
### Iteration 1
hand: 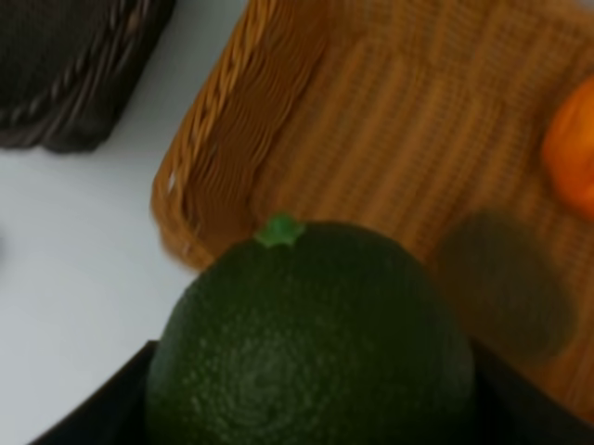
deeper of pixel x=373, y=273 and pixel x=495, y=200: Pixel x=495, y=200.
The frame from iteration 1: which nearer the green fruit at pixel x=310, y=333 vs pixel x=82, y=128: The green fruit at pixel x=310, y=333.
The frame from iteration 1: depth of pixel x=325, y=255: 3.5 in.

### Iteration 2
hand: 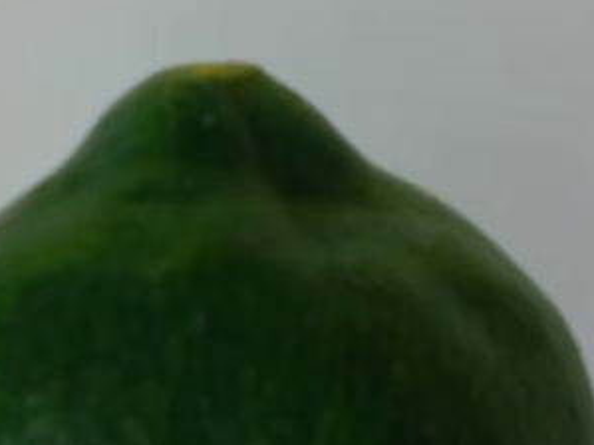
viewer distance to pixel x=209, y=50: 9.2 in.
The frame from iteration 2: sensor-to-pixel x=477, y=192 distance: 9.1 in.
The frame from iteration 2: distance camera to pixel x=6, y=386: 2.9 in.
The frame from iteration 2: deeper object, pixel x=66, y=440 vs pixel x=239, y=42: Pixel x=239, y=42.
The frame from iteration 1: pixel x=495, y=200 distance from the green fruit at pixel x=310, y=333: 10.4 in.
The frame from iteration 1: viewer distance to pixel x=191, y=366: 3.3 in.
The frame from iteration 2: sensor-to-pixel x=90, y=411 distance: 2.8 in.
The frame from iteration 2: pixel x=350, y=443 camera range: 2.8 in.
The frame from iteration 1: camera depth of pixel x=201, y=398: 3.2 in.
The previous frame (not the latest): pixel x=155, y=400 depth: 3.5 in.
